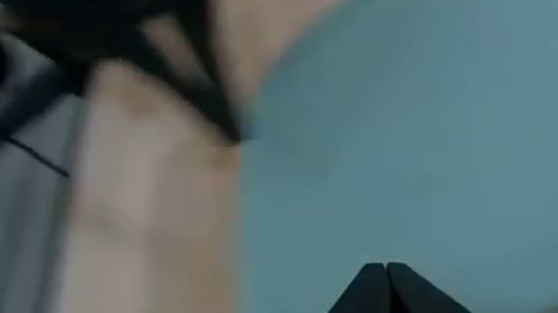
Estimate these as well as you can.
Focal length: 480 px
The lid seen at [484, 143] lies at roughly 22.4 centimeters from the camera.
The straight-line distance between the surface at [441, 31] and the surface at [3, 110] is 59.1 centimeters.
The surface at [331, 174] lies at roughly 27.9 centimeters from the camera.
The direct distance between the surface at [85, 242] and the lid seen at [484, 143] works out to 34.1 centimeters.
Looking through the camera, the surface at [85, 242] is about 42.6 centimeters away.
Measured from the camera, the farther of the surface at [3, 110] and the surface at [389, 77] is the surface at [3, 110].
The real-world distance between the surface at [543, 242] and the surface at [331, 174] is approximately 12.6 centimeters.
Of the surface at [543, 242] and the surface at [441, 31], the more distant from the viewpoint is the surface at [441, 31].
